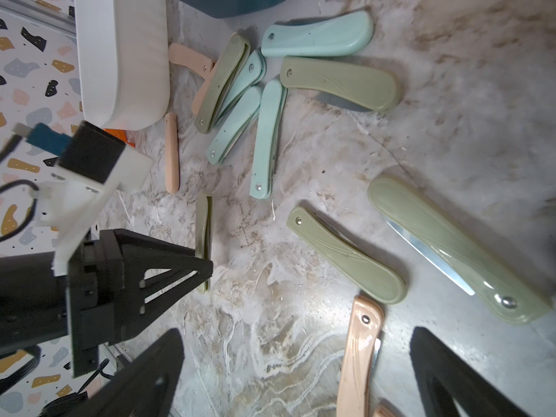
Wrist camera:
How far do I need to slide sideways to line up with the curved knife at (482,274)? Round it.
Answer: 9 centimetres right
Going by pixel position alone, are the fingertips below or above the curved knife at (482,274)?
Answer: below
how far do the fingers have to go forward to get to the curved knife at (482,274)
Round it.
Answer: 3 centimetres
